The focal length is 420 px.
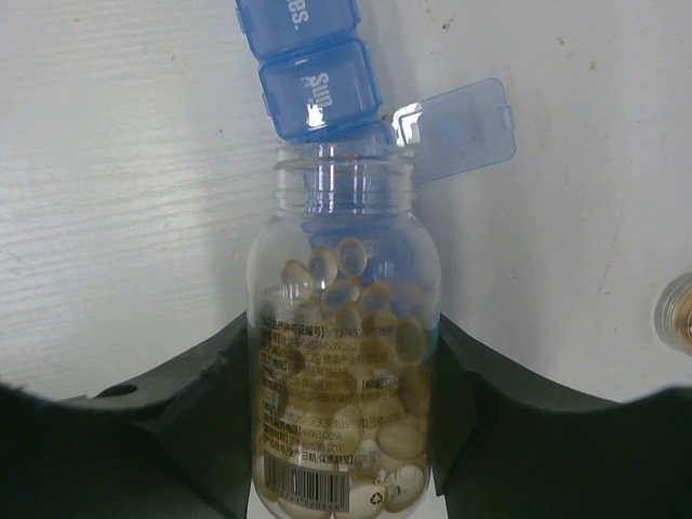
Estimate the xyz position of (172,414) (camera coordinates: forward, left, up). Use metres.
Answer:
(0.065, 0.027, -0.024)

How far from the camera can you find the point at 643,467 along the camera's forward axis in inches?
1.60

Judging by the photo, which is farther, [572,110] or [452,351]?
[572,110]

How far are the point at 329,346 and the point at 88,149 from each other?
0.141m

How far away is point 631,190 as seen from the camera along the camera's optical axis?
0.181m

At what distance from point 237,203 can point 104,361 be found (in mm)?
94

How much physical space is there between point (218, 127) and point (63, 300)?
0.101 metres

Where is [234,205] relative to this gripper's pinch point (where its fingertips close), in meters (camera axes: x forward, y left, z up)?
(0.026, 0.046, 0.041)

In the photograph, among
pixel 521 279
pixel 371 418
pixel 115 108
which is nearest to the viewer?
pixel 371 418

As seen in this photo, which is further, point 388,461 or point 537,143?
point 537,143

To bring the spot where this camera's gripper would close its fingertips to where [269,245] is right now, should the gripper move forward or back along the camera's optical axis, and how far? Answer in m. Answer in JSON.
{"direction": "back", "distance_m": 0.045}

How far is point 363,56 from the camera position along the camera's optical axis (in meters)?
0.148

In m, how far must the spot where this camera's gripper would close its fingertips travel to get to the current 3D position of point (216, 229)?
0.068

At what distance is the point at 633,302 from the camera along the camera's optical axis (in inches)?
7.51

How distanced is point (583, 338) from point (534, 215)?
63mm

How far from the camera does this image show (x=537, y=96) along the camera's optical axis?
0.172 m

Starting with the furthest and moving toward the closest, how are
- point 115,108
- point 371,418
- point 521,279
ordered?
point 521,279
point 115,108
point 371,418

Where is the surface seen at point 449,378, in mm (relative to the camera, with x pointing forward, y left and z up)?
(100, -24, -28)

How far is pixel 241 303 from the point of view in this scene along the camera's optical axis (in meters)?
0.184

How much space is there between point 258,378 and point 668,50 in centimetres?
20.3

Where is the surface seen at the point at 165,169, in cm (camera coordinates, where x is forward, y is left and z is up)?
(17.2, 7.5, 3.8)

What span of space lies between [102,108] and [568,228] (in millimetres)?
201

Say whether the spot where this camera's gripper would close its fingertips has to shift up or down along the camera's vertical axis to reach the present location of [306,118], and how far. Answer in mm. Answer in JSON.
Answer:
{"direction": "up", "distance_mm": 69}

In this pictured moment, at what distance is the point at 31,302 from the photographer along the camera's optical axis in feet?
0.591

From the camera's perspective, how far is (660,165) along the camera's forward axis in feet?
0.589

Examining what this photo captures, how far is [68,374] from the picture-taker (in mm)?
187
